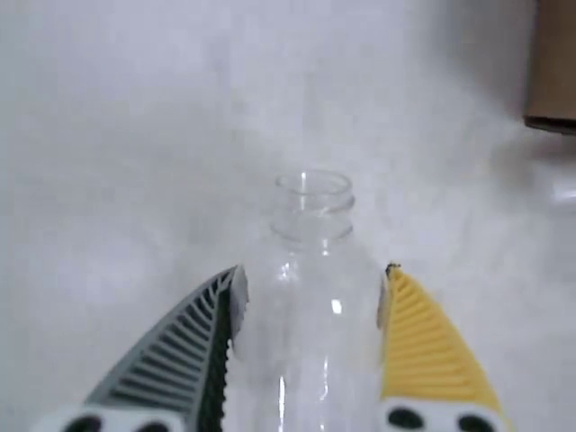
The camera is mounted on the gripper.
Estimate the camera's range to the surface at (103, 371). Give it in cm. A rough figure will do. That's 17 cm.
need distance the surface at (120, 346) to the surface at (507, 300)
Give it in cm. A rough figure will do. Roughly 16 cm.
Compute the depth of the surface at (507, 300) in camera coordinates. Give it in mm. Around 158 mm.
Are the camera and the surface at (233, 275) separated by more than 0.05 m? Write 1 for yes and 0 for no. 1
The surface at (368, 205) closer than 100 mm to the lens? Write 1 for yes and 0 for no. 0
